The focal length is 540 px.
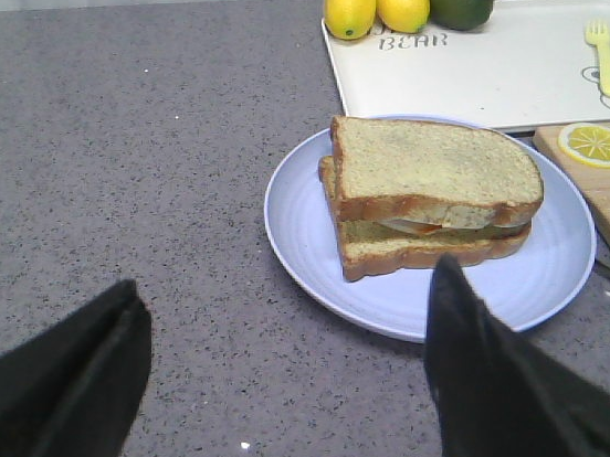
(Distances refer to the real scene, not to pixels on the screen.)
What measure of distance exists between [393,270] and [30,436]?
0.314 m

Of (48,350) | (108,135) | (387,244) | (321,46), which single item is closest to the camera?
(48,350)

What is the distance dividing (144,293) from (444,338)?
29.4 cm

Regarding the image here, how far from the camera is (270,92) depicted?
54.9 cm

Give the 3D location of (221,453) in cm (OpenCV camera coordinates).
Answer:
(-4.4, 11.7, 29.2)

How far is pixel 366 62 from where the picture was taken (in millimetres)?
588

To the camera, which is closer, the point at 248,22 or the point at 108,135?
the point at 108,135

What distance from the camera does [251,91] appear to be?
21.71 inches

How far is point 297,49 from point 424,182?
12.80 inches

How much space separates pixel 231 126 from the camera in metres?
0.507

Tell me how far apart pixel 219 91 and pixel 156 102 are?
6.4cm

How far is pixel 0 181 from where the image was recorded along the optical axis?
451mm

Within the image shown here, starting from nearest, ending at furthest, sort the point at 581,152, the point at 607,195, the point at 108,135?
the point at 607,195 < the point at 581,152 < the point at 108,135

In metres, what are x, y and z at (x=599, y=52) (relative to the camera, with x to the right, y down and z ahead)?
(0.313, -0.188, 0.576)

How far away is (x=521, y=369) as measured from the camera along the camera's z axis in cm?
8.2

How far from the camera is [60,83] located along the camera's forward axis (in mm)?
565

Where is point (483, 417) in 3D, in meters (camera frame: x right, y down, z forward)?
(0.029, 0.031, 0.091)

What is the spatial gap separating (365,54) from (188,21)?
235 mm

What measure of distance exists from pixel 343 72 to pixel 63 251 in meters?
0.334

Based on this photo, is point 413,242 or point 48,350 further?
point 413,242

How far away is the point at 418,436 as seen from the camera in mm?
297

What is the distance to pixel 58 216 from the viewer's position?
420 millimetres

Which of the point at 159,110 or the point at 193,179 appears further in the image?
the point at 159,110
